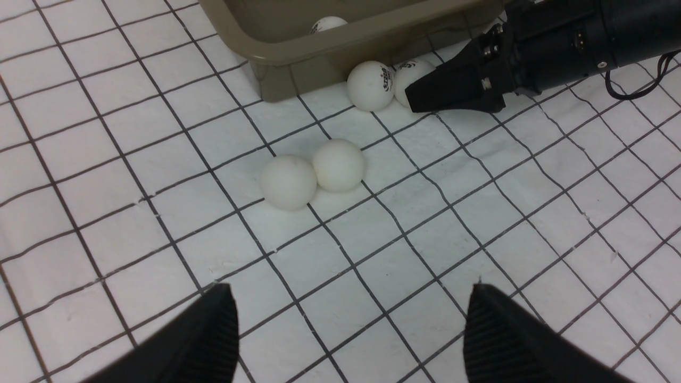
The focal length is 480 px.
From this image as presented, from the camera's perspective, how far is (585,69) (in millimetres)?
299

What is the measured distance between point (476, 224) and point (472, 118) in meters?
0.104

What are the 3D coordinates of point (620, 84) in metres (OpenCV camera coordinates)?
(0.274, -0.112, 0.477)

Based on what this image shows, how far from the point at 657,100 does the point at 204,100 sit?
1.412 feet

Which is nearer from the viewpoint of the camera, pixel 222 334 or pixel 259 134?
pixel 222 334

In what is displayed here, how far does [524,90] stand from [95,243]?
0.301m

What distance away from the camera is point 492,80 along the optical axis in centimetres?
32.5

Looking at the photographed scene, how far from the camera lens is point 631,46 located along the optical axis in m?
0.275

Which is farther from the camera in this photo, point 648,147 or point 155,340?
point 648,147

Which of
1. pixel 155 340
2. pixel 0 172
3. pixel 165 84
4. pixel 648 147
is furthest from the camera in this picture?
pixel 648 147

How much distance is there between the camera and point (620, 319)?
13.96 inches

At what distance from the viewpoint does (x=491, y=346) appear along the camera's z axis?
10.1 cm

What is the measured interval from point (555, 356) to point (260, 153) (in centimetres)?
30.7

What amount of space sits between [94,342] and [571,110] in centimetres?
42.6

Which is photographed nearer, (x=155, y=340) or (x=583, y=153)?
(x=155, y=340)

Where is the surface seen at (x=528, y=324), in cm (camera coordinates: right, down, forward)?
(3.6, 2.5, 9.4)

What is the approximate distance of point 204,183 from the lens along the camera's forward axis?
0.348 metres

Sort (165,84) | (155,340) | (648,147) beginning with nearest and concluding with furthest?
1. (155,340)
2. (165,84)
3. (648,147)

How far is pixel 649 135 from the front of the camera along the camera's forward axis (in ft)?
1.475

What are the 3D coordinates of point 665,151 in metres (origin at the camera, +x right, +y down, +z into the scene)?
(0.297, -0.042, 0.443)

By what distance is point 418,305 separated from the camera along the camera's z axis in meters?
0.332

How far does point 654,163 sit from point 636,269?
116 millimetres

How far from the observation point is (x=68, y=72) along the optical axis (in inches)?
14.68
